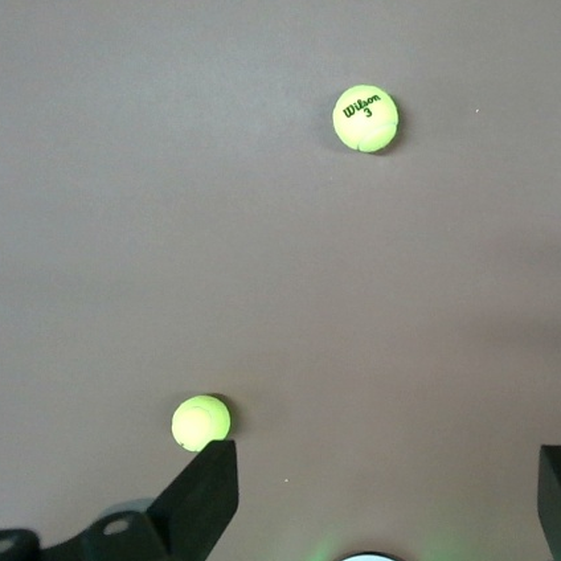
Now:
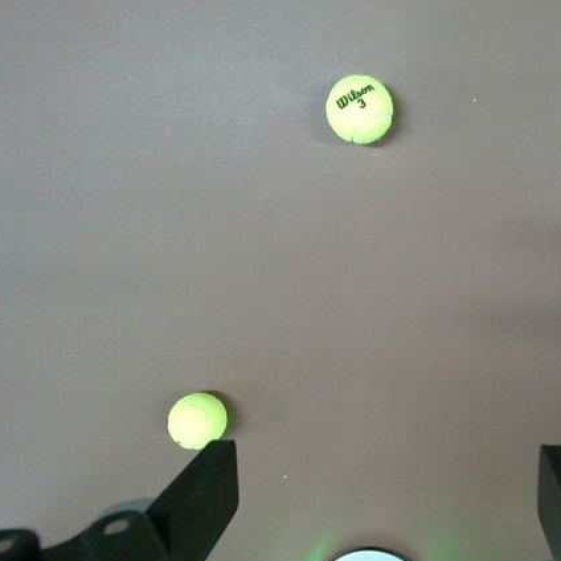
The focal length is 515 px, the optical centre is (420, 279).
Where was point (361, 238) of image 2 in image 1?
[365, 244]
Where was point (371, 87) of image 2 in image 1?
[377, 97]
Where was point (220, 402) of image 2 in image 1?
[223, 405]
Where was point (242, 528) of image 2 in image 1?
[243, 531]
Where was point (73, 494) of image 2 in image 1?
[75, 496]
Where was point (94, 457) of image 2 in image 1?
[97, 458]
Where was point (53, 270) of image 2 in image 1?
[62, 273]
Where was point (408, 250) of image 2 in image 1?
[411, 256]
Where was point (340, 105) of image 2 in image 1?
[347, 114]
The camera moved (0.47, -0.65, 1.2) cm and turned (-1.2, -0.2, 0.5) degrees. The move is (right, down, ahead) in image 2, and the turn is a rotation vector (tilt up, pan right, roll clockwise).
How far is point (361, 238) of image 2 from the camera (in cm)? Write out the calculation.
Match in image 1: (365, 244)
Lens distortion: small
Without the rotation = (365, 244) rotated by (1.2, 0.2, -0.5) degrees = (366, 234)
Disparity in x = 366 - 361 = 5 px, too small to triangulate
Depth by eye ≈ 60.2 cm
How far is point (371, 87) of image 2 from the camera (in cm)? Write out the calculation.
Match in image 1: (377, 97)
Lens distortion: small
Without the rotation = (377, 97) rotated by (1.2, 0.2, -0.5) degrees = (377, 85)
Disparity in x = 377 - 371 = 6 px, too small to triangulate
Depth by eye ≈ 51.4 cm
